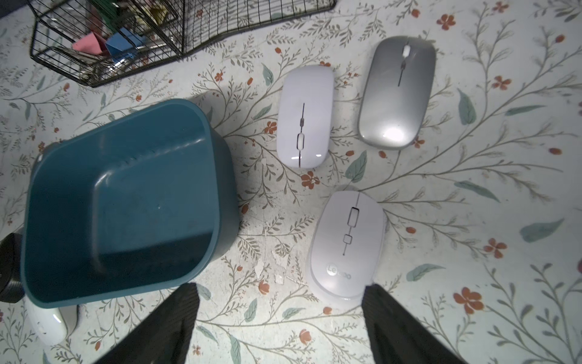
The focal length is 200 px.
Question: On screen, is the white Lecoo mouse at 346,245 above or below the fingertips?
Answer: above

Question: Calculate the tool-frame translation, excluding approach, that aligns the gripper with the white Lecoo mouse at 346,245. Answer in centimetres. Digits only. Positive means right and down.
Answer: +5, +4

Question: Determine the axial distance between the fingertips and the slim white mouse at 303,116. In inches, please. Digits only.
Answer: 6

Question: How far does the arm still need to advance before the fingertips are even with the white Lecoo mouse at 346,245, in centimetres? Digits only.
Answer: 7

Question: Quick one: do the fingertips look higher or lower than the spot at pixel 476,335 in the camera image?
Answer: higher

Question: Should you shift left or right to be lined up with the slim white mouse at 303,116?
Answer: right

